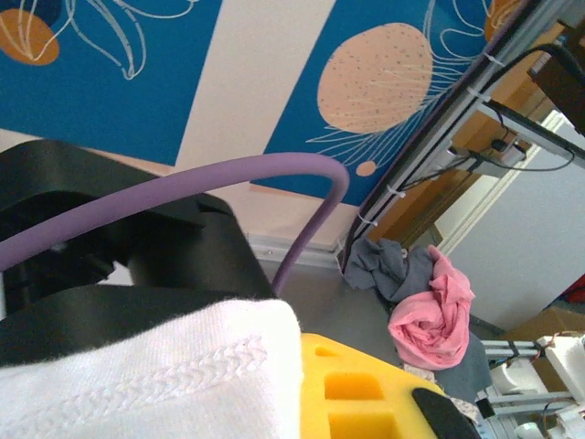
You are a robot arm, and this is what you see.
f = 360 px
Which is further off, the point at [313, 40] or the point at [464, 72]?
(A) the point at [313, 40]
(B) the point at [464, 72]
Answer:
B
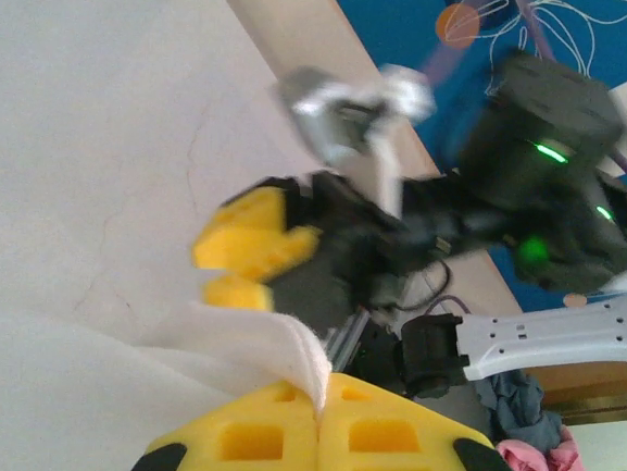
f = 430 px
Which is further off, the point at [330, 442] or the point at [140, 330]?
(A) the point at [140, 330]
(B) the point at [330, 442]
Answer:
A
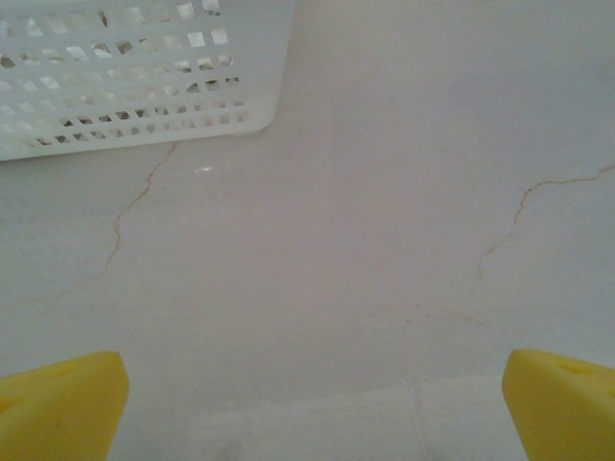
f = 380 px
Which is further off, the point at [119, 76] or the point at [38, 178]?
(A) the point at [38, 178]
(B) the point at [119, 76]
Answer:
A
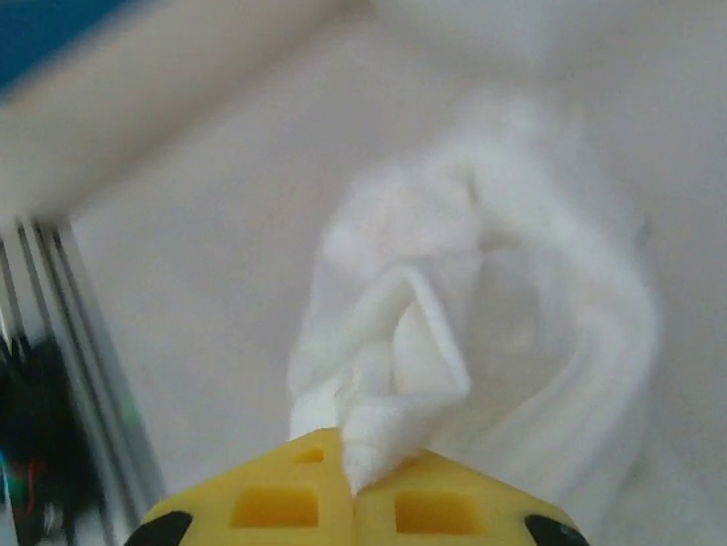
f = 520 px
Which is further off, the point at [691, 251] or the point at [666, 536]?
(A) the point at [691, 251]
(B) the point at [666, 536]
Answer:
A
